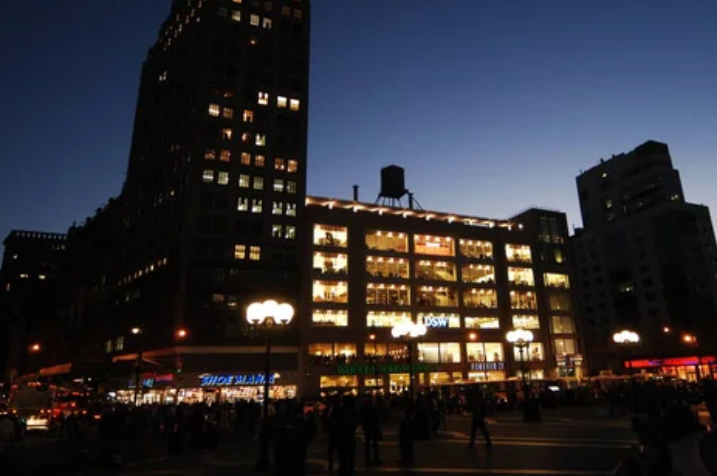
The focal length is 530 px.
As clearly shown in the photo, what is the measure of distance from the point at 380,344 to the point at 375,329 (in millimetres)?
7326

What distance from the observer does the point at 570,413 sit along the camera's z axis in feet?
98.2

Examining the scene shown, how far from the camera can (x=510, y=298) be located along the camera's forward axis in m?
72.3

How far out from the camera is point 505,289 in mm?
72356

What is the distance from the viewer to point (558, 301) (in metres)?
74.8

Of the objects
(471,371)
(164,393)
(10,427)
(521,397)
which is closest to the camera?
(10,427)

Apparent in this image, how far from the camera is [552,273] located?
75998 mm

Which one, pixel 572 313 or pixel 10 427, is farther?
pixel 572 313

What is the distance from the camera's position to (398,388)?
198 ft

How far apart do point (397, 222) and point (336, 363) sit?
19849 mm

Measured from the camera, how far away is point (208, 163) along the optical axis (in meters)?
62.8

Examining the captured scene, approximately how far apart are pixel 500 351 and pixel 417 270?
50.6ft

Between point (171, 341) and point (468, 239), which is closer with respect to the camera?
point (171, 341)

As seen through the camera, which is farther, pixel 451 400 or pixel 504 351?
pixel 504 351

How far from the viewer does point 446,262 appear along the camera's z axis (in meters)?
70.7

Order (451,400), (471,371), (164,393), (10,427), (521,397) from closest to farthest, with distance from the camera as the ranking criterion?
(10,427) < (451,400) < (521,397) < (164,393) < (471,371)

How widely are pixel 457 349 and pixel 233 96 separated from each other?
4246cm

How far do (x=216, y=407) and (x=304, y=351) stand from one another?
1038 inches

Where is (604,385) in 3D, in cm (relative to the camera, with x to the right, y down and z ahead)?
(3239, 1939, 6862)

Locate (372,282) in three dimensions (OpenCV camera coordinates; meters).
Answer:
(1.76, 5.52, 65.55)

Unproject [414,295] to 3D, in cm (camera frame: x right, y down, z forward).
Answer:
(709, 726, 6726)

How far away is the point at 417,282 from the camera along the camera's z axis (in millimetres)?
67731

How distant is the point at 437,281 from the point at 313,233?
17.5m
